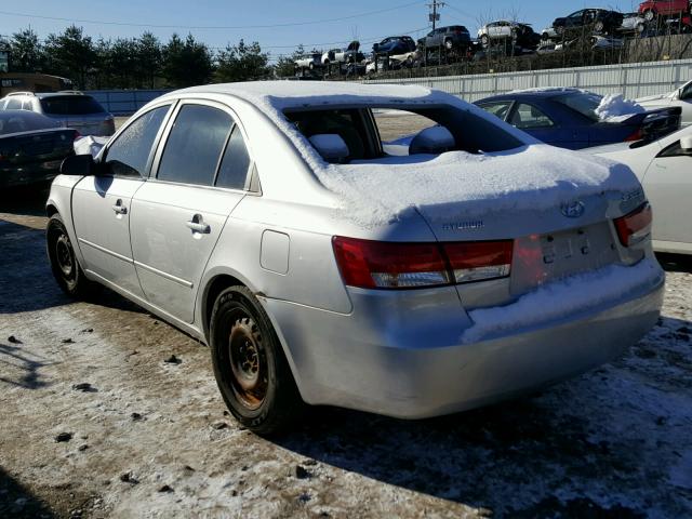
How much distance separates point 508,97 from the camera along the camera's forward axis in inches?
359

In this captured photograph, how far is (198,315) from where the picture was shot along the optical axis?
11.5 feet

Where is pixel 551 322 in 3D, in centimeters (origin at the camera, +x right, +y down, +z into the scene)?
(81, 25, 262)

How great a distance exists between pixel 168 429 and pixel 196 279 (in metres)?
0.76

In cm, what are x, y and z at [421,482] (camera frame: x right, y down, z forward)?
(32, 94, 280)

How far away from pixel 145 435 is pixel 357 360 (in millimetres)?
1352

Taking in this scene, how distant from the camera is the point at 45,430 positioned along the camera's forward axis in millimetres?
3355

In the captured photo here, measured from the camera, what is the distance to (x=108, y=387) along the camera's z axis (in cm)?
383

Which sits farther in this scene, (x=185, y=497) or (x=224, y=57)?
(x=224, y=57)

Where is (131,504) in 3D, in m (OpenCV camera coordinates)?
(-0.88, 1.00, 2.73)

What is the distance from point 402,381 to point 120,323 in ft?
10.2

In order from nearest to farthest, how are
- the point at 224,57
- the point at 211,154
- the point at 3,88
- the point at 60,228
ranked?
1. the point at 211,154
2. the point at 60,228
3. the point at 3,88
4. the point at 224,57

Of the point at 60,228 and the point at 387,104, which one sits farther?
the point at 60,228

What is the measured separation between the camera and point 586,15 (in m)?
36.2

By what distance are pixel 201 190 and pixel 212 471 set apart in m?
1.43

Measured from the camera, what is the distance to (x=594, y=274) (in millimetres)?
2848

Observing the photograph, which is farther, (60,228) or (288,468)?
(60,228)

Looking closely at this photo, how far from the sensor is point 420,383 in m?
2.45

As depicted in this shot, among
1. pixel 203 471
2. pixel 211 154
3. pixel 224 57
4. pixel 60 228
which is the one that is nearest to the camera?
pixel 203 471

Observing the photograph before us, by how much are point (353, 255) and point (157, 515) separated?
4.25ft

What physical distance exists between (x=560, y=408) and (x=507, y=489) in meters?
0.80

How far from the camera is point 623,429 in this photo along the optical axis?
3.14m

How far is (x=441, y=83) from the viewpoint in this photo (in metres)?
33.6
